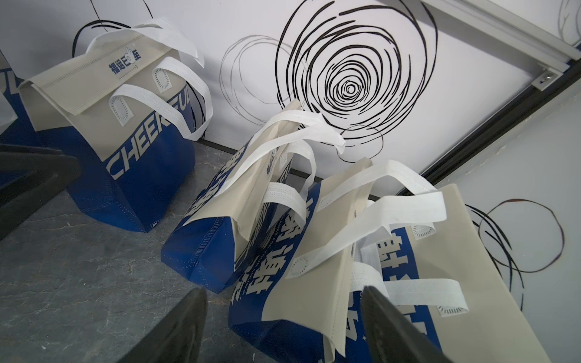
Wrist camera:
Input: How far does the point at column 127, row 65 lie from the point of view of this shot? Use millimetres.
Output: Around 240 millimetres.
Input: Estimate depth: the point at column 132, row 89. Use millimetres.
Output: Roughly 241 millimetres from the viewpoint.
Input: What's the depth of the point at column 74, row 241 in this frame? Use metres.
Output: It's roughly 0.335 metres from the lens.
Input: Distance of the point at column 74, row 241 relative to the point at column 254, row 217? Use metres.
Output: roughly 0.355 metres
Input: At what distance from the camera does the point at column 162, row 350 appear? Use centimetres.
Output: I'd estimate 6.2 centimetres.
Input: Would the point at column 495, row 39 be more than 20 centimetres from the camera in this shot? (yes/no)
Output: yes
